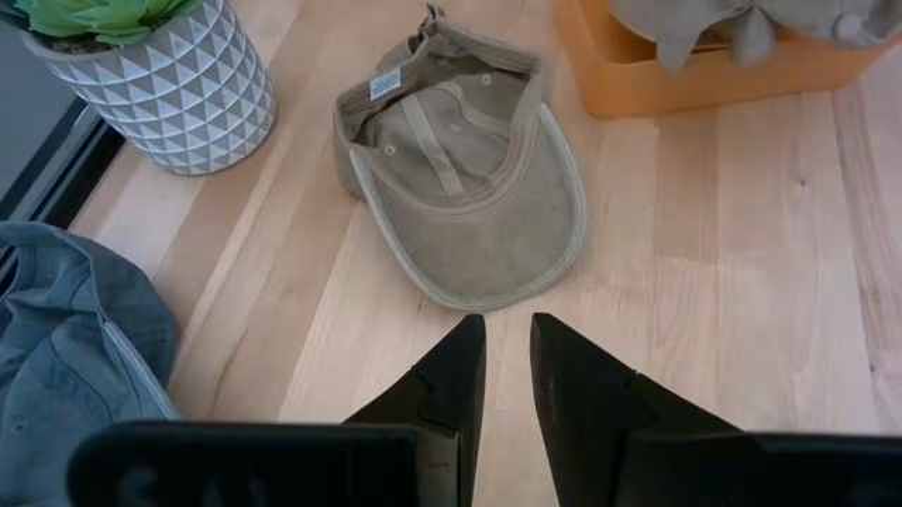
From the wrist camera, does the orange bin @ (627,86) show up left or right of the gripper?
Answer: Easy: right.
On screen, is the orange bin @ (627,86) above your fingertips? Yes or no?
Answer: Yes.
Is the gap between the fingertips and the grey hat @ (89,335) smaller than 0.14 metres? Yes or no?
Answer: no
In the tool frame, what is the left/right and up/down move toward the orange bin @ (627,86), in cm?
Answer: It's 12.9 centimetres to the right and 6.0 centimetres up.
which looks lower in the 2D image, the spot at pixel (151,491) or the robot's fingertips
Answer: The spot at pixel (151,491) is lower in the 2D image.
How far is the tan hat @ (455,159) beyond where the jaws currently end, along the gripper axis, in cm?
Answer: 28.2 centimetres.
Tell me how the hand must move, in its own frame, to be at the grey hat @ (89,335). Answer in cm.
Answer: The hand-frame displacement from the fingertips to the grey hat @ (89,335) is 26.4 centimetres to the left, 10.2 centimetres down and 17.8 centimetres forward.
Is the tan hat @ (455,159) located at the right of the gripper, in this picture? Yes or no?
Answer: no
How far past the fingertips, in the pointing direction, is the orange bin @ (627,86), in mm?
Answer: Estimated 296 millimetres.
